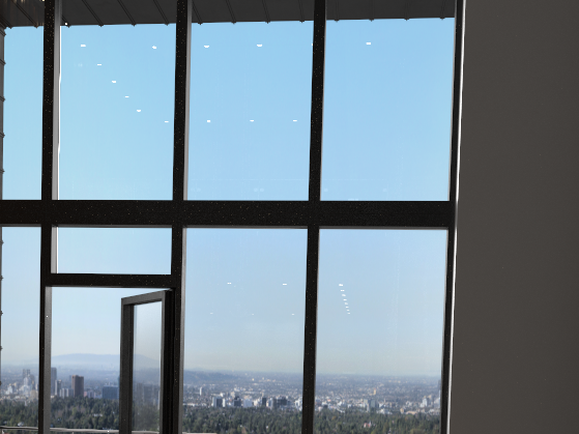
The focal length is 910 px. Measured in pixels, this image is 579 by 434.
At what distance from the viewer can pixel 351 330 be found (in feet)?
18.8

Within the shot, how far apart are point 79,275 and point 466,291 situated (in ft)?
7.94

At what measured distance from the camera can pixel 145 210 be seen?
5.86m

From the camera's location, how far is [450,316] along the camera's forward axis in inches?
219

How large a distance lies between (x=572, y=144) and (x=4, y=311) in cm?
367

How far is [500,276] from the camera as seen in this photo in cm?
543

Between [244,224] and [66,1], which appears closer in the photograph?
[244,224]

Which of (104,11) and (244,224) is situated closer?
(244,224)

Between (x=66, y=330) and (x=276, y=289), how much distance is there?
61.5ft

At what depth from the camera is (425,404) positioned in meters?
5.60

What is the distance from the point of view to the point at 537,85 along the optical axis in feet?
18.4

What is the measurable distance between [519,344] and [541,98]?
4.66ft

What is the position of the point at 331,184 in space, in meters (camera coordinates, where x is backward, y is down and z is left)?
(-5.89, -0.19, -0.26)

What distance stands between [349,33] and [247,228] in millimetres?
1344

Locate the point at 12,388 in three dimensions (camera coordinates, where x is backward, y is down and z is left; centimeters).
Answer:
(-584, 111, 183)

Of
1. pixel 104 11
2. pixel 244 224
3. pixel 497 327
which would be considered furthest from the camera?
pixel 104 11

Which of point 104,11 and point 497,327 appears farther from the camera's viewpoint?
point 104,11

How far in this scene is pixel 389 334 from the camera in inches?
224

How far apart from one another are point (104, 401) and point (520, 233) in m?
19.3

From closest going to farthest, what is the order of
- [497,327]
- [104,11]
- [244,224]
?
1. [497,327]
2. [244,224]
3. [104,11]

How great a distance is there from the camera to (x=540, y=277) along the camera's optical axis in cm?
541

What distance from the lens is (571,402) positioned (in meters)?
5.27

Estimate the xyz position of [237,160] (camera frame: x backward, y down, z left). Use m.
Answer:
(-5.96, -0.35, 0.33)
